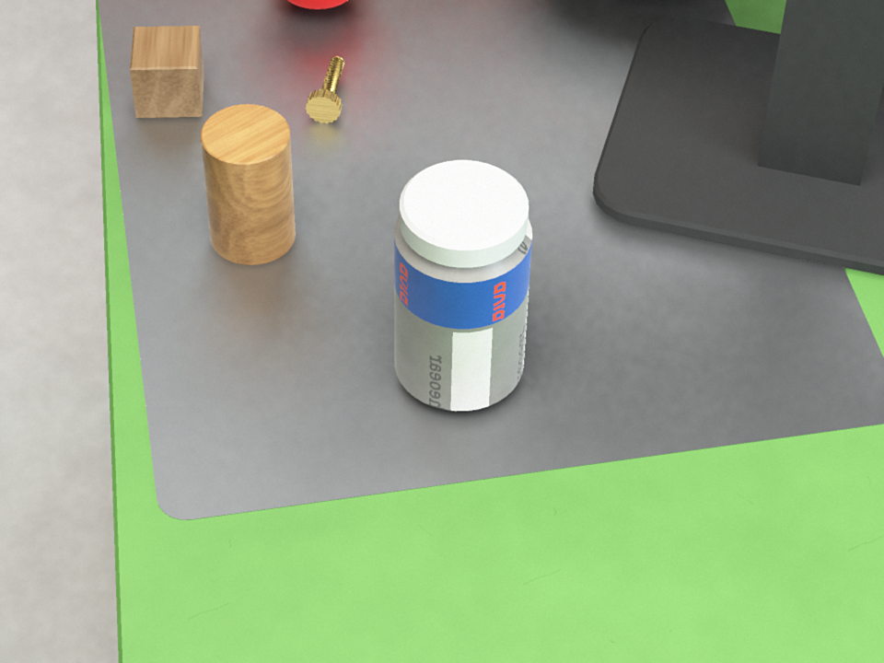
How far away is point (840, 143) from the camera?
1.07m

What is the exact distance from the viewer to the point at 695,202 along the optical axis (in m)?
1.07

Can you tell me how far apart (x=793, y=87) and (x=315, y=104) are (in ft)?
0.85

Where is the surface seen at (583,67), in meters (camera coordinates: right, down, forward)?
(0.080, -0.150, 1.162)

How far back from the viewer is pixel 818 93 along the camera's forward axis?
1.05 meters

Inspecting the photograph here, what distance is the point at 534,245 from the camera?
1.06 m

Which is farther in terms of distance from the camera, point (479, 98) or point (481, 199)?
point (479, 98)

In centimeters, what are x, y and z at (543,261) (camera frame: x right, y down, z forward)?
(5.3, -3.6, 105.8)

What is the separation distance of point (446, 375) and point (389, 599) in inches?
4.46

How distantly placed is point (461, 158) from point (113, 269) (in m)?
0.20

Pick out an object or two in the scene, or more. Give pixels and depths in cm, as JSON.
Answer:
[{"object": "bolt", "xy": [326, 97], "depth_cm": 111.4}, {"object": "jar", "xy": [461, 284], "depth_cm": 91.6}]

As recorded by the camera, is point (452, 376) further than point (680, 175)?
No

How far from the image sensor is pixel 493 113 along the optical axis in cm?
113.4

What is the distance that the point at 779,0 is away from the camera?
1.21 m

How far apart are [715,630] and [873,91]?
11.89 inches

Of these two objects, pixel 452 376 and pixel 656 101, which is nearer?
pixel 452 376

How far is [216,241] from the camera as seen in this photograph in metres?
1.05

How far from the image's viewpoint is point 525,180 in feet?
3.60
